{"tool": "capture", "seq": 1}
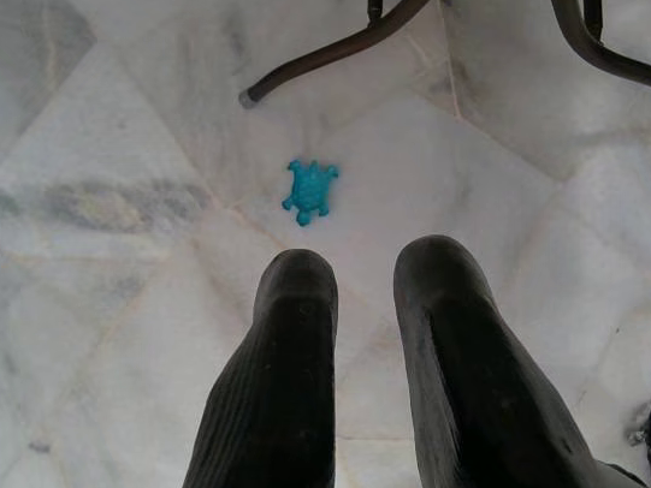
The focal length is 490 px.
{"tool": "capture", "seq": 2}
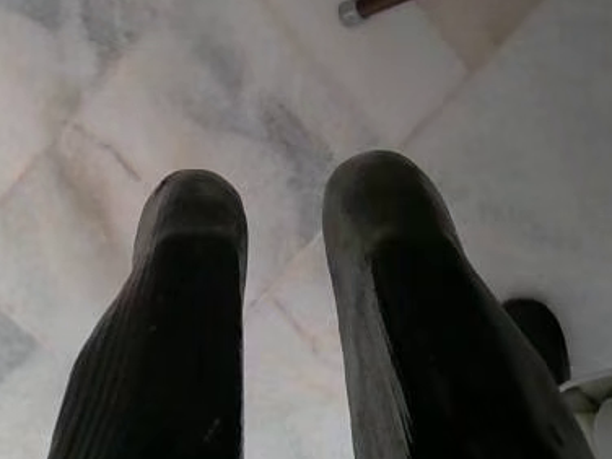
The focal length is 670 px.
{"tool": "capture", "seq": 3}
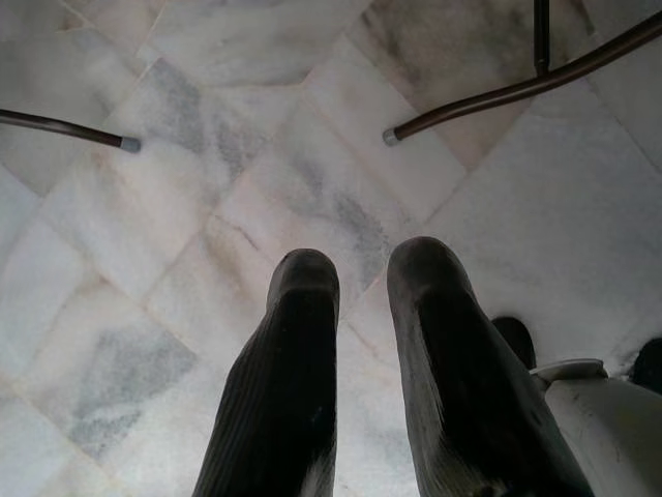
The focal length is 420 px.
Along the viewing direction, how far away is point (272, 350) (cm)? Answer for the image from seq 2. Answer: 69.0
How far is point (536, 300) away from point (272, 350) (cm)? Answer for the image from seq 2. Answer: 26.2
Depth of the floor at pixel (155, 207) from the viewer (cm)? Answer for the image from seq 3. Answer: 73.5
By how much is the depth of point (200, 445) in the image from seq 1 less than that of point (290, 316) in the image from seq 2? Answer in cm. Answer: 61.7
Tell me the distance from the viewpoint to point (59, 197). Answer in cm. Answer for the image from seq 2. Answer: 69.8
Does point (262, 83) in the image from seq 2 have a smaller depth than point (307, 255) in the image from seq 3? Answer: no
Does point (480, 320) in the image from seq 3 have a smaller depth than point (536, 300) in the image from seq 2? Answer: yes
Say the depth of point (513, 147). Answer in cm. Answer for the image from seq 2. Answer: 70.1
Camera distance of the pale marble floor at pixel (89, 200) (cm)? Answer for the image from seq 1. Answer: 73.9
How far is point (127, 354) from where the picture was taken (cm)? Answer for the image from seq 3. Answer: 72.6
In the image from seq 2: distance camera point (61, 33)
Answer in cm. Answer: 69.7
